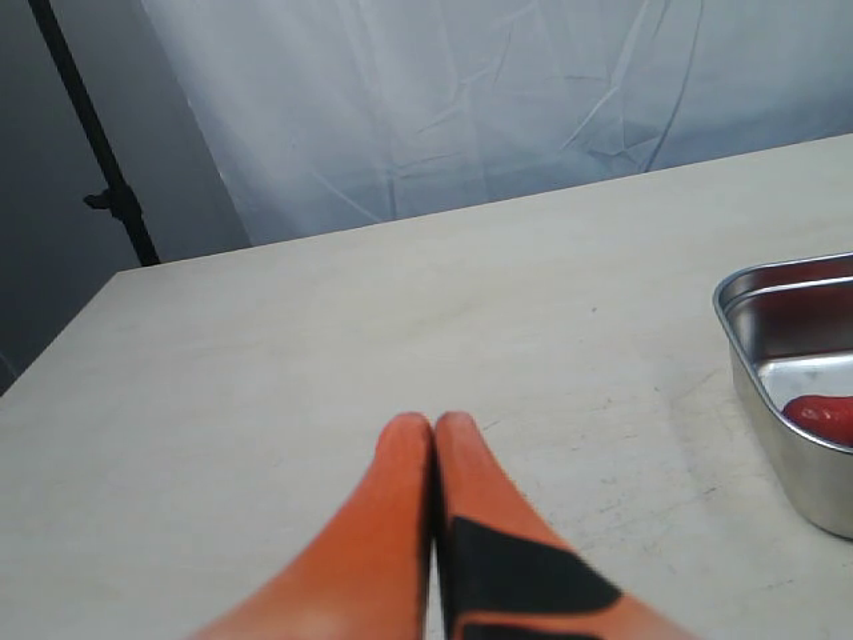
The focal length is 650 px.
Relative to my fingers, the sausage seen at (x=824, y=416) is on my right.
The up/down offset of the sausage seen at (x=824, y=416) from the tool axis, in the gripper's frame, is 10.3 cm down.
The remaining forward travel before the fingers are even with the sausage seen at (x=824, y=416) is 18.6 cm.
